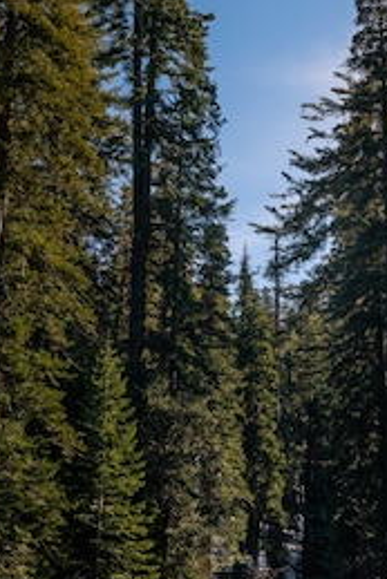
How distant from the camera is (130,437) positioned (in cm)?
2741

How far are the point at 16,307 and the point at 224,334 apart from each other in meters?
23.6

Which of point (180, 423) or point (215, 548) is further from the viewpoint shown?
point (215, 548)

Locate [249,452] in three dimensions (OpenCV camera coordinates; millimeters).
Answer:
(3902, 11366, 65265)

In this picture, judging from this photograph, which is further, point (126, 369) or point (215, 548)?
point (215, 548)

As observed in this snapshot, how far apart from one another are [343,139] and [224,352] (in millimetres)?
20944

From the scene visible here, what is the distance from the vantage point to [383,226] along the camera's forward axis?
106 feet

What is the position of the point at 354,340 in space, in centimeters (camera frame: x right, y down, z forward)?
(569, 182, 3310)

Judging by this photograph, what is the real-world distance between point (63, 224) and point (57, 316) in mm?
2033

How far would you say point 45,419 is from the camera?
1957 cm

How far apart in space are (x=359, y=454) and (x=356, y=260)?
6833 millimetres

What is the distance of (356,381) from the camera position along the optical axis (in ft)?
108

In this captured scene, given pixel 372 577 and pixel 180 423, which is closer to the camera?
pixel 180 423

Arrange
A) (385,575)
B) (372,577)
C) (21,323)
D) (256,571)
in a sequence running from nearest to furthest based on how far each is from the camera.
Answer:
(21,323) < (385,575) < (372,577) < (256,571)

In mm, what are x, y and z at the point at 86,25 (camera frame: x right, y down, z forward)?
(-2528, -6230, 22440)

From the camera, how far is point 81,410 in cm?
2784

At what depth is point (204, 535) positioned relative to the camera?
3311 centimetres

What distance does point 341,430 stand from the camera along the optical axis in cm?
3320

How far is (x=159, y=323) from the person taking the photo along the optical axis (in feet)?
135

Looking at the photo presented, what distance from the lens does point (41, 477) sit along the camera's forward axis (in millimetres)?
18883

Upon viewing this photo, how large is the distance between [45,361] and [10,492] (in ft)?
9.27

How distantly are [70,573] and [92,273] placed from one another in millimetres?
11549

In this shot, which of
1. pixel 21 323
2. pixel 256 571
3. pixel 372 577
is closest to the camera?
pixel 21 323
